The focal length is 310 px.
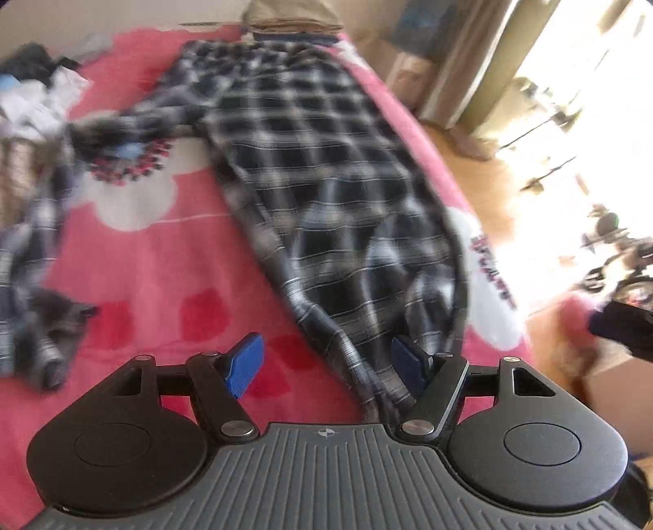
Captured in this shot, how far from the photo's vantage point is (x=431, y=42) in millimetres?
1187

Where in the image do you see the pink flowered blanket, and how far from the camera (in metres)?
(172,269), 0.254 metres

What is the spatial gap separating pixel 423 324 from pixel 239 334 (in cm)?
16.7

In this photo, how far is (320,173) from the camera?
0.351 m

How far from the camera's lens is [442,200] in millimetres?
389

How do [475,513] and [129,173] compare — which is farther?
[129,173]

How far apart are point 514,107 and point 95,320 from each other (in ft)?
6.925

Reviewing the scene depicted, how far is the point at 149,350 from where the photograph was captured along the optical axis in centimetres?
21.4

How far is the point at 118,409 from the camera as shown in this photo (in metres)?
0.061

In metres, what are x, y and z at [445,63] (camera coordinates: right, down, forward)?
(0.621, -1.087, 1.233)

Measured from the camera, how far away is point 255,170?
1.074ft

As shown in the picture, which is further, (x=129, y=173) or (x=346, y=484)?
(x=129, y=173)

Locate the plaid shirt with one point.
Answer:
[310,163]

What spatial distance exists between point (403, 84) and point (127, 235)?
1.755 m

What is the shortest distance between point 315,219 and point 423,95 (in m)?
1.688

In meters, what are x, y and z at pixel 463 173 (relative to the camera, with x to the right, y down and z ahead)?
(0.766, -0.548, 1.526)

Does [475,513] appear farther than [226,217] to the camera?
No

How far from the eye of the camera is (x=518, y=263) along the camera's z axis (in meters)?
1.281

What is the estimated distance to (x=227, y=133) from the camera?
1.121 feet
